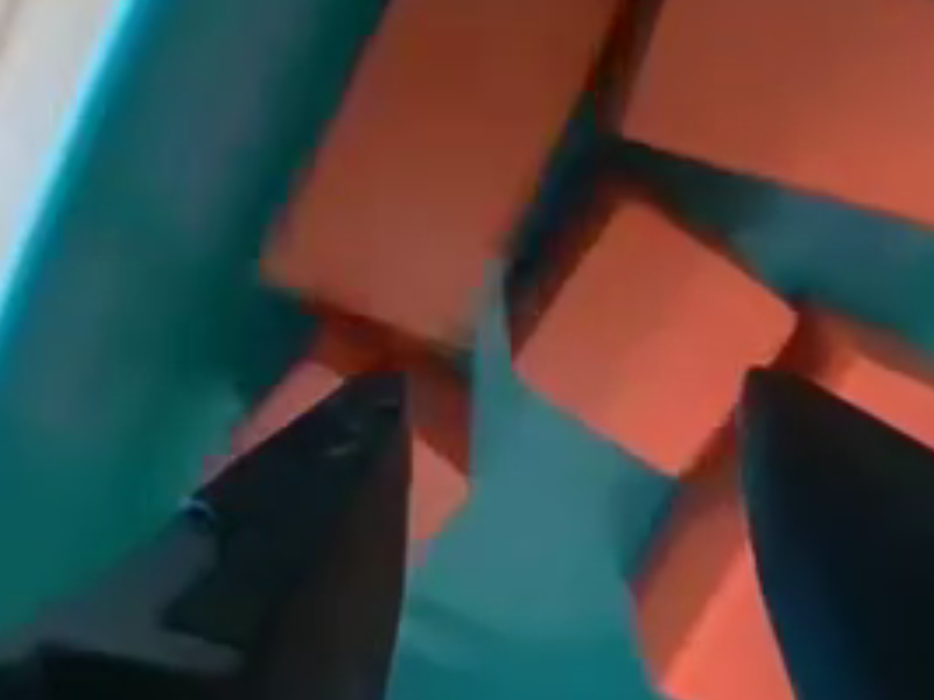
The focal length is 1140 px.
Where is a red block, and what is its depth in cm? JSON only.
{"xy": [648, 323], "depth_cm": 16.4}
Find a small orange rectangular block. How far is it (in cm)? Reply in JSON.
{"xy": [837, 82], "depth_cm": 14.8}
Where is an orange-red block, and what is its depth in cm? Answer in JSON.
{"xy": [704, 621], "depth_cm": 17.1}
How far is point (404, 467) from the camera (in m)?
0.10
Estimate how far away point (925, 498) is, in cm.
7.7
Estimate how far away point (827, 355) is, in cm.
16.5
